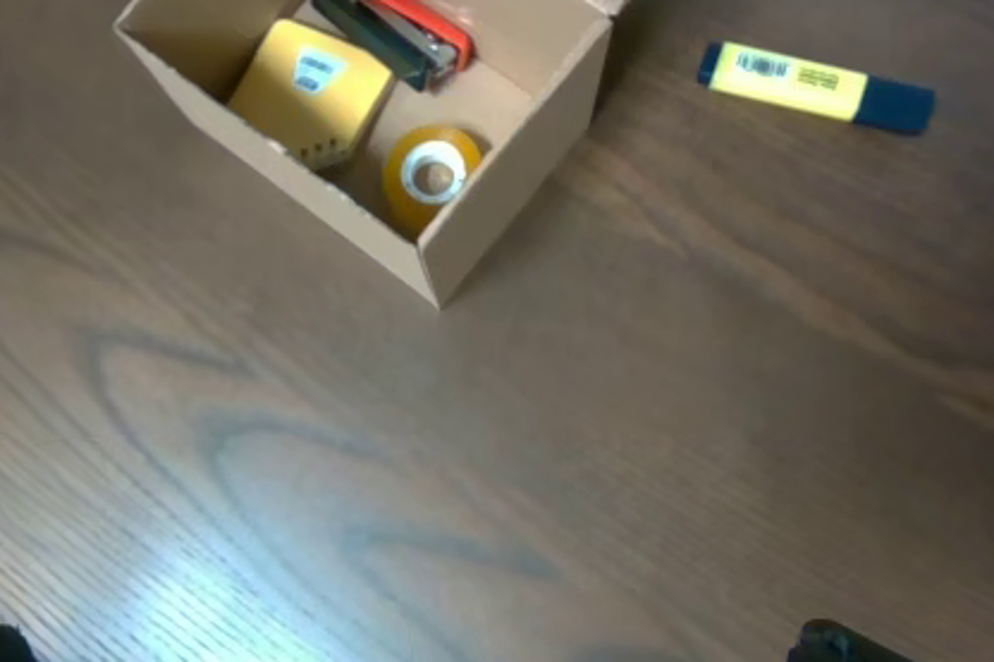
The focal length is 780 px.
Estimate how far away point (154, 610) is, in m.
0.427
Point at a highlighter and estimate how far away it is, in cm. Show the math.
Position in the image: (765, 75)
Edges: (703, 62), (929, 114)
Apparent size = √((929 - 703)² + (114 - 62)²) = 232 px
Actual size ≈ 11.5 cm
Depth = focal length × actual size / apparent size = 780 × 11.5 / 232 = 38.7 cm
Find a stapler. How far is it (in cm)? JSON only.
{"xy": [419, 44], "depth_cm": 42.7}
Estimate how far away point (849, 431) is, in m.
0.391
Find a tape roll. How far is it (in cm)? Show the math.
Position in the image: (436, 156)
Edges: (390, 207), (464, 132)
Apparent size = √((464 - 390)² + (207 - 132)²) = 105 px
Actual size ≈ 5.7 cm
Depth = focal length × actual size / apparent size = 780 × 5.7 / 105 = 42.3 cm
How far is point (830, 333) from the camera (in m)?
0.399
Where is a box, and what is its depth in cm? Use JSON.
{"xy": [197, 22], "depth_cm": 40.5}
